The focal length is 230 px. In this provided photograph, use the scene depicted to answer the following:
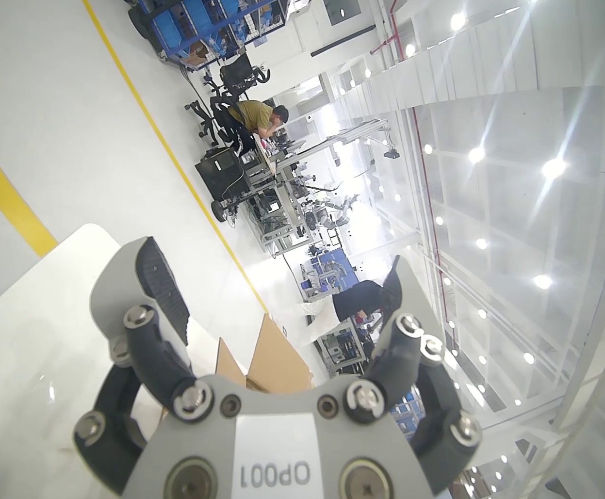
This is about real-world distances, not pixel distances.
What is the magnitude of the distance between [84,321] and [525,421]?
7.611 metres

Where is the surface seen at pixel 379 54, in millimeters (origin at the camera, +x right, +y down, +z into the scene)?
(1935, -4848, 5563)

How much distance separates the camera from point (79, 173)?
43.07 inches

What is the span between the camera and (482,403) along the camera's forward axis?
617.4 centimetres

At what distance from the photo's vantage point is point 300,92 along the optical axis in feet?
20.013

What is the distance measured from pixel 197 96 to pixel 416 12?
4.619 metres

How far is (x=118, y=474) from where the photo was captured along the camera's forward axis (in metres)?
0.060

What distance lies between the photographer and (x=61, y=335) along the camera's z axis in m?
0.279

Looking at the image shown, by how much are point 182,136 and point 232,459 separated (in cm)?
315.9

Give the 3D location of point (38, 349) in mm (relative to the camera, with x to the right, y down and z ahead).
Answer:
(-331, 128, 245)

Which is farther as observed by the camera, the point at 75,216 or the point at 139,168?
the point at 139,168

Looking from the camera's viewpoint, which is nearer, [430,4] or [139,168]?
[139,168]

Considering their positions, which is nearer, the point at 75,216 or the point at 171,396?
the point at 171,396

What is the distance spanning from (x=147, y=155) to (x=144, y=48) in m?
1.709

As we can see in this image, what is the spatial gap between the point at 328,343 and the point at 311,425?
6.022 metres

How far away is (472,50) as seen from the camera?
2.618m

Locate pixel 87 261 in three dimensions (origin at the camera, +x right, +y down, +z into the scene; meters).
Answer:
(-0.369, 0.021, 0.360)

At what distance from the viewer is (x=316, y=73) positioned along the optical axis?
5618 millimetres

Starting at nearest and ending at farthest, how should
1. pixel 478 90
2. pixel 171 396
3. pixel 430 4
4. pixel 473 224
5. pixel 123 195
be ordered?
pixel 171 396, pixel 123 195, pixel 478 90, pixel 430 4, pixel 473 224

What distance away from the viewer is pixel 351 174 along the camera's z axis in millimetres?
7029

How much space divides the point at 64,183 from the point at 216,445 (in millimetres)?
1527

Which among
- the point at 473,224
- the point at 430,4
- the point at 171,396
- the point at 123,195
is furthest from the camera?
the point at 473,224

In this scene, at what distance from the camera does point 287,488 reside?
5.7 cm
